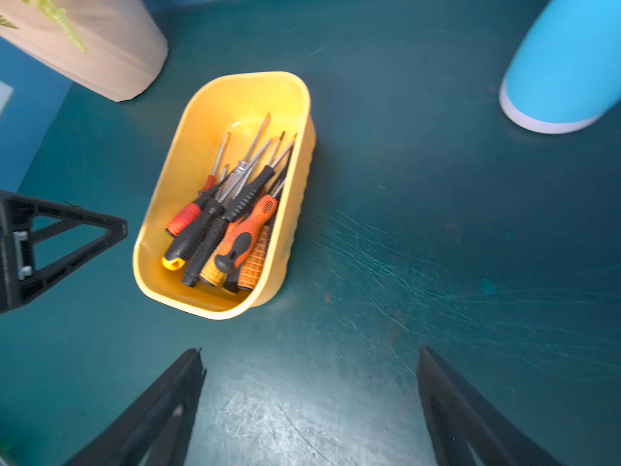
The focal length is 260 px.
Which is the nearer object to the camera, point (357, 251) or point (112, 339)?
point (357, 251)

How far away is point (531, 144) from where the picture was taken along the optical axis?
0.826 feet

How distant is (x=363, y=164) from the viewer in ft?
0.973

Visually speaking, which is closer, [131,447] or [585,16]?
[131,447]

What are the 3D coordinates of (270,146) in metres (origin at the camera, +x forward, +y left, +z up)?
(0.340, 0.053, 0.107)

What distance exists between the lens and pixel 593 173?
0.231m

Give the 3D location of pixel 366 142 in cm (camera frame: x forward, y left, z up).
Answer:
(30.4, -6.5, 9.9)

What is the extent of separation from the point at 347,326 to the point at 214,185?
0.232m

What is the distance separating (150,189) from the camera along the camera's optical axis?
392 millimetres

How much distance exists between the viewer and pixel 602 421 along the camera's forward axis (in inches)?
7.53

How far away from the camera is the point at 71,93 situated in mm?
545

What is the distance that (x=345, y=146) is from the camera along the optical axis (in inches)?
12.25

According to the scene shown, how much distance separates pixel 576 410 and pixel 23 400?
0.607 m

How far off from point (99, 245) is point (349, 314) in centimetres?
21.9

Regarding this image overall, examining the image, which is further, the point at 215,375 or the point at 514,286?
the point at 215,375

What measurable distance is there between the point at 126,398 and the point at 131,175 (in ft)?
0.975

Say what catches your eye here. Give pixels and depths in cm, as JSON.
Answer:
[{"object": "box", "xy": [181, 161], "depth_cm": 31.3}, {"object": "blue spray bottle", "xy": [576, 69], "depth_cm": 19.5}]

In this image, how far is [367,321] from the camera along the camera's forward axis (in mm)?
251
